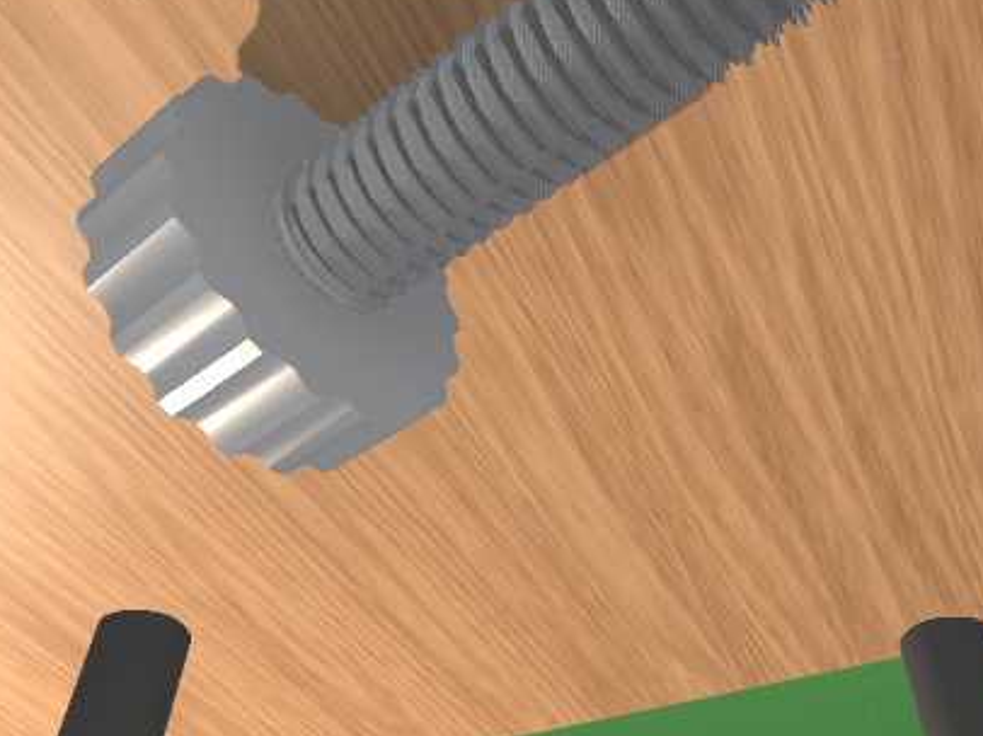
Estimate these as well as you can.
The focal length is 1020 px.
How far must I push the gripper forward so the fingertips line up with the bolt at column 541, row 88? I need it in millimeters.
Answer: about 20 mm
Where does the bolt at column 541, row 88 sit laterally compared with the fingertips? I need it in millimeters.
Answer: left: 1 mm
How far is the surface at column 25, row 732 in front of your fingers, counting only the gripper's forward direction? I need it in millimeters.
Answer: about 53 mm
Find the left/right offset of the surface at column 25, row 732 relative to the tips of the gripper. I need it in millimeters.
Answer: left: 136 mm
